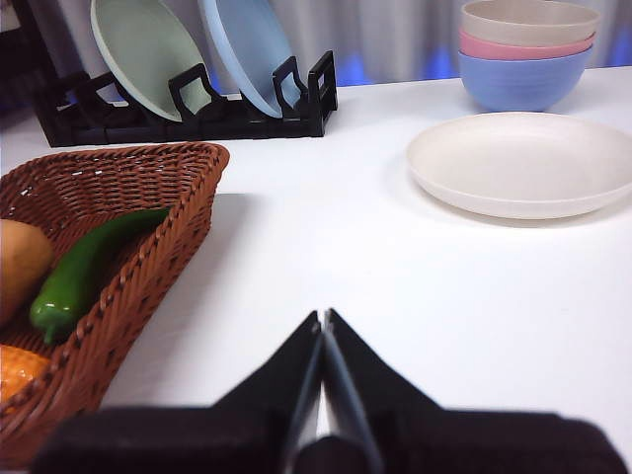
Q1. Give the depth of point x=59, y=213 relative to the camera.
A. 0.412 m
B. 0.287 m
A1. A

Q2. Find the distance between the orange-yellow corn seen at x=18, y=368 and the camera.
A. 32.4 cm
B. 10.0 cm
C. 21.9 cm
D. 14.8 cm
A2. C

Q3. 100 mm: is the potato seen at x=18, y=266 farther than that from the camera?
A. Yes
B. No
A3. A

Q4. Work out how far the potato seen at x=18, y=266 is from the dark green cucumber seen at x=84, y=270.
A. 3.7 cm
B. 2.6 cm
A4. A

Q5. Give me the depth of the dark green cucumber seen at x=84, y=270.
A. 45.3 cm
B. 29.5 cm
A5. B

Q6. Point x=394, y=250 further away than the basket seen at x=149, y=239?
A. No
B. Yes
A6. B

